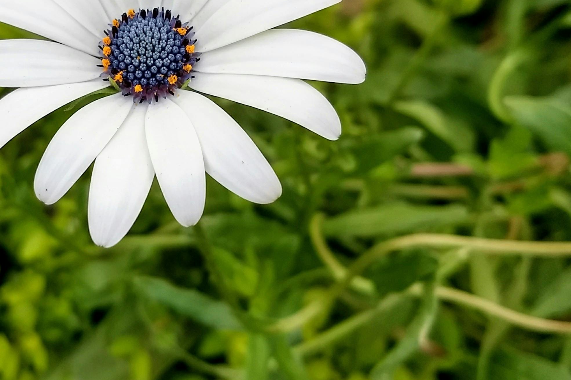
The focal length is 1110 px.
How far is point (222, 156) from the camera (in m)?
0.164
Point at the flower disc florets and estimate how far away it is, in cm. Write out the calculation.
Position in the image: (149, 53)
Edge pixels: (101, 50), (196, 56)
Apparent size = √((196 - 101)² + (56 - 50)²) = 95 px
Actual size ≈ 1.6 cm
Depth = focal length × actual size / apparent size = 1110 × 1.6 / 95 = 18.7 cm
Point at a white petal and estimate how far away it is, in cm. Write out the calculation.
Position in the image: (287, 57)
Edge pixels: (203, 55), (363, 62)
Apparent size = √((363 - 203)² + (62 - 55)²) = 160 px
Actual size ≈ 2.4 cm
Depth = focal length × actual size / apparent size = 1110 × 2.4 / 160 = 16.6 cm
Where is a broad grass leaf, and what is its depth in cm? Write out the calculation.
Position in the image: (395, 219)
Edge pixels: (322, 226), (468, 213)
Apparent size = √((468 - 322)² + (226 - 213)²) = 147 px
Actual size ≈ 3.1 cm
Depth = focal length × actual size / apparent size = 1110 × 3.1 / 147 = 23.4 cm
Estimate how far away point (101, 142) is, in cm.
17.0
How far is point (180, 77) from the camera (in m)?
0.181
